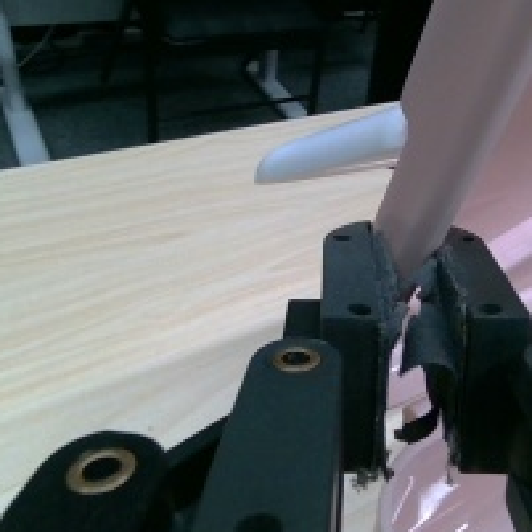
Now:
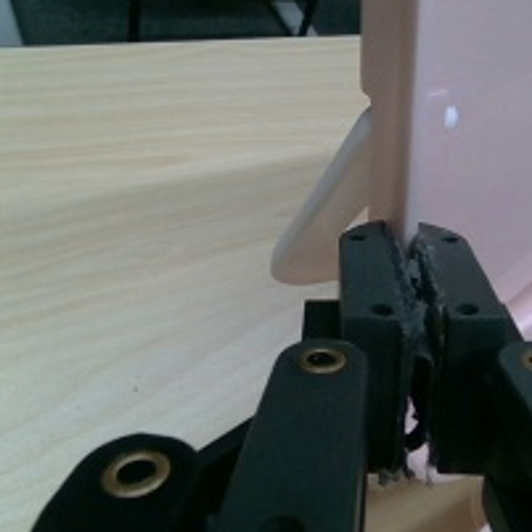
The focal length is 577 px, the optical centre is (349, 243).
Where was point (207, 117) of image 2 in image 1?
[205, 197]
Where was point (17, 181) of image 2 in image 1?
[42, 268]
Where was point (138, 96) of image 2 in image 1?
[144, 188]
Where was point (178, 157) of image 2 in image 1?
[180, 232]
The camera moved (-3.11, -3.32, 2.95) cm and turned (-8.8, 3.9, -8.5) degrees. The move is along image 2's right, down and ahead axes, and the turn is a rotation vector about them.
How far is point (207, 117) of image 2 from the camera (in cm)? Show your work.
In image 1: (205, 197)
Lens distortion: small
Without the rotation = (205, 197) rotated by (8.8, -3.9, 8.5) degrees = (174, 79)
Disparity in y = 79 - 117 = -38 px
Pixels from centre = 79 - 243 = -164 px
Depth = (focal length * move down - pixels from centre * move ahead) / disparity = (577 * (-3.32) - (-164) * 2.95) / (-38) = (-1915.64 - (-483.8)) / (-38) = -1431.84 / (-38) = 37.7 cm
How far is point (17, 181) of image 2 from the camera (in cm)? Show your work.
In image 1: (42, 268)
Lens distortion: small
Without the rotation = (42, 268) rotated by (8.8, -3.9, 8.5) degrees = (-8, 127)
Disparity in y = 127 - 181 = -54 px
Pixels from centre = 127 - 243 = -116 px
Depth = (focal length * move down - pixels from centre * move ahead) / disparity = (577 * (-3.32) - (-116) * 2.95) / (-54) = (-1915.64 - (-342.2)) / (-54) = -1573.44 / (-54) = 29.1 cm
